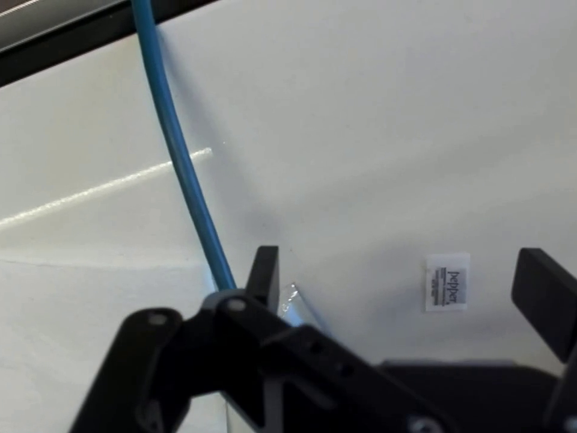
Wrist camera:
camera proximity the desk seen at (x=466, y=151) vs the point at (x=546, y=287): The point at (x=546, y=287).
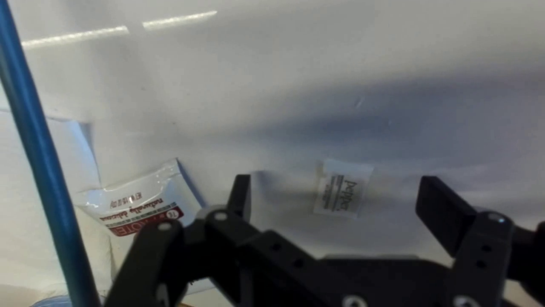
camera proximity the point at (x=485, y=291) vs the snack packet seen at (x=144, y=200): The point at (x=485, y=291).
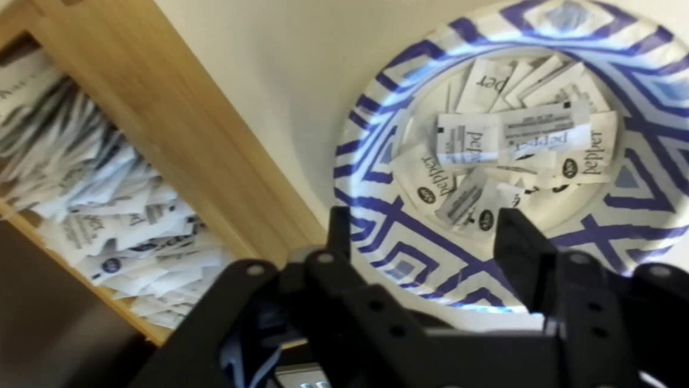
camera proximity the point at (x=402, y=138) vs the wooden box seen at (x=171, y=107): The wooden box seen at (x=171, y=107).
